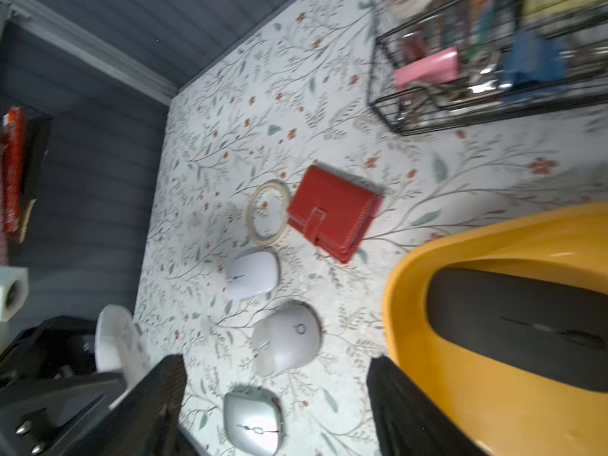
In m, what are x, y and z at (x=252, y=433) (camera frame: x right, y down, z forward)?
(-0.067, 0.244, 0.325)

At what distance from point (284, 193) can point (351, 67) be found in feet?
0.574

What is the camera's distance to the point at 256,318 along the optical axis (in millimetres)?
374

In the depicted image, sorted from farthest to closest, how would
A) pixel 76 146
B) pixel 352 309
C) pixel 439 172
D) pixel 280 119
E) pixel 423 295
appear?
pixel 76 146 > pixel 280 119 > pixel 352 309 > pixel 439 172 > pixel 423 295

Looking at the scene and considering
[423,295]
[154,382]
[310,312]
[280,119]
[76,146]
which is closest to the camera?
[154,382]

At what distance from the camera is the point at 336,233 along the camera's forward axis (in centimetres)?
28.9

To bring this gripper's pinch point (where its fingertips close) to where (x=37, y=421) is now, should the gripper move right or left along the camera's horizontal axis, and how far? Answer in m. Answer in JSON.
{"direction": "left", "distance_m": 0.173}

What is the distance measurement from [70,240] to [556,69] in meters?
0.824

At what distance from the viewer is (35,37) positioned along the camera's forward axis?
50.7 cm

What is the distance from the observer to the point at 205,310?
0.449 metres

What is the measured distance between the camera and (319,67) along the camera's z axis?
1.212 ft

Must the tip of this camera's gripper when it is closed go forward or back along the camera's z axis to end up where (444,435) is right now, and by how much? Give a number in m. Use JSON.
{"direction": "back", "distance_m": 0.032}

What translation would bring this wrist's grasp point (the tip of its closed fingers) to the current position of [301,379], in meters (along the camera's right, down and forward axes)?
(0.005, 0.122, 0.217)

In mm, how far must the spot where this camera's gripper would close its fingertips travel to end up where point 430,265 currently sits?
162

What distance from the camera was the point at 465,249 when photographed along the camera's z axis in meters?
0.194

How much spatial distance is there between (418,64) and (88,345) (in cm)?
39.8

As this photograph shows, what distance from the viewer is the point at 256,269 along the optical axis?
358 mm

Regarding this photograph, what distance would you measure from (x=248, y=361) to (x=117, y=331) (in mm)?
205

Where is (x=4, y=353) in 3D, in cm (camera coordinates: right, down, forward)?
(-23.5, 9.2, 17.8)

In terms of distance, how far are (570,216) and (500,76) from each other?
117 millimetres

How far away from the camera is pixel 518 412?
0.646 feet

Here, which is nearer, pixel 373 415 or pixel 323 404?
pixel 373 415

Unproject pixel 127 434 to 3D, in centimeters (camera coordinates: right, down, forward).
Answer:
(-4.4, 4.7, 6.0)

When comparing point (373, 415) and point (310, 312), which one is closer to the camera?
point (373, 415)

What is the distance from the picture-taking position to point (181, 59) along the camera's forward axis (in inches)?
24.46

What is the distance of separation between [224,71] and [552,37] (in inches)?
20.52

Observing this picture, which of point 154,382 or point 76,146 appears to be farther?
point 76,146
